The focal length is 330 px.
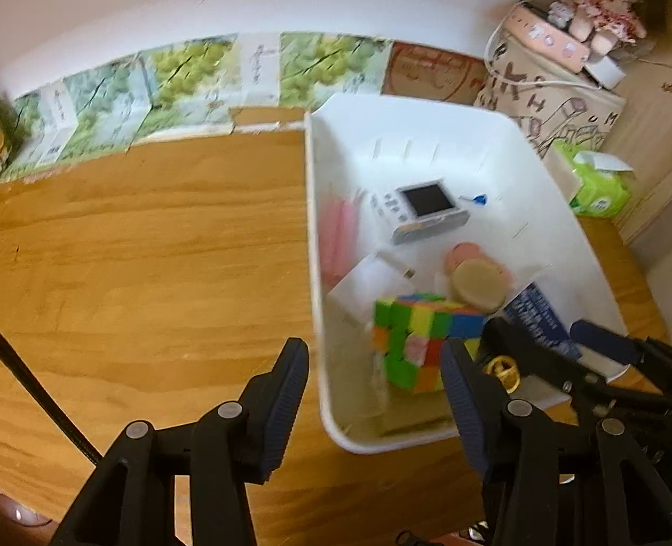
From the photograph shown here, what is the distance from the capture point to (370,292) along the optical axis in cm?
25.5

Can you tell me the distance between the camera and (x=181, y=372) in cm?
24.1

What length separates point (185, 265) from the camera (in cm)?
28.9

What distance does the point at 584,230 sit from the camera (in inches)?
14.38

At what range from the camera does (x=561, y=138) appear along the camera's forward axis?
1.204 feet

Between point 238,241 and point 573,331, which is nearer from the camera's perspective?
point 573,331

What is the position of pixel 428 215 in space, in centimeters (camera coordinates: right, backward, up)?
(9.1, -30.9, 5.7)

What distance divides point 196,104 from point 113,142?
141 millimetres

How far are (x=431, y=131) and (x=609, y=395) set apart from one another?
1.081 ft

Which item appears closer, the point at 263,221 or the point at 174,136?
the point at 263,221

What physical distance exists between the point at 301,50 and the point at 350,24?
0.078 meters

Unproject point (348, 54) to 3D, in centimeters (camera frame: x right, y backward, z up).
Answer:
(1.0, -39.3, 31.0)

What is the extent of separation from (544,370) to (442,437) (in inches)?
2.63

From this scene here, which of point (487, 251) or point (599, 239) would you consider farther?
point (599, 239)

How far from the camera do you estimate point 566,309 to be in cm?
22.5

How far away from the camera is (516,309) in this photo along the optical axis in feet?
0.857

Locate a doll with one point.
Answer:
[606,2]

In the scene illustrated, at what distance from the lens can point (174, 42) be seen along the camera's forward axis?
13.19 inches
